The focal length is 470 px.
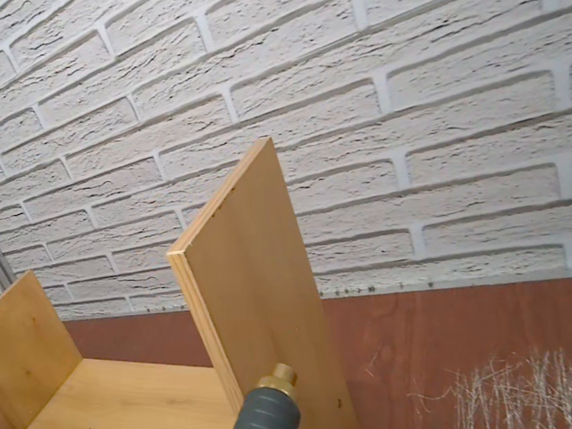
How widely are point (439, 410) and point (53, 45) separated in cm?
65.8

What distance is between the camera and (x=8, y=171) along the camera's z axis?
788 millimetres

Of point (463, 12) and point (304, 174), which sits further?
point (304, 174)

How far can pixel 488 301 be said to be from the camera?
62.9cm

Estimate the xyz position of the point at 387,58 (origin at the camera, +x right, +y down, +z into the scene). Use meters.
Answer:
(0.098, -0.158, 0.607)

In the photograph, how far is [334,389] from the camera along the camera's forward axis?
17.16 inches

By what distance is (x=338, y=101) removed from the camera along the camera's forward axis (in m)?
0.64

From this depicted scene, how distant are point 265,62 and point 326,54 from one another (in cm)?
7.1

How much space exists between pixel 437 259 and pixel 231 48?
36.7 centimetres

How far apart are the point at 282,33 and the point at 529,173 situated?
12.04 inches

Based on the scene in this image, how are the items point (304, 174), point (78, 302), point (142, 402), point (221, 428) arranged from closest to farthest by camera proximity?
point (221, 428) → point (142, 402) → point (304, 174) → point (78, 302)

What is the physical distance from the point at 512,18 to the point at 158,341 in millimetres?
568

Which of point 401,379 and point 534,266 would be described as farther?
point 534,266

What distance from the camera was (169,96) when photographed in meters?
0.67

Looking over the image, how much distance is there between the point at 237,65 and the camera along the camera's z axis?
25.06 inches

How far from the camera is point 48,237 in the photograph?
0.84m

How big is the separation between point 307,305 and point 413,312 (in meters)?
0.28

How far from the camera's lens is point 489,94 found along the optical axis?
0.61 meters

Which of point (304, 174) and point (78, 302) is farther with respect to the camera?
point (78, 302)

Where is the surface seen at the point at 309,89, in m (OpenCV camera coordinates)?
(0.019, -0.141, 0.635)

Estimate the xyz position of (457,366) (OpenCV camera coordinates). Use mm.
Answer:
(161, 147, 553)

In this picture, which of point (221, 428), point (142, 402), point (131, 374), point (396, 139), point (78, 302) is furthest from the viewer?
point (78, 302)

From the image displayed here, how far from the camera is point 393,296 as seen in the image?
2.230 feet
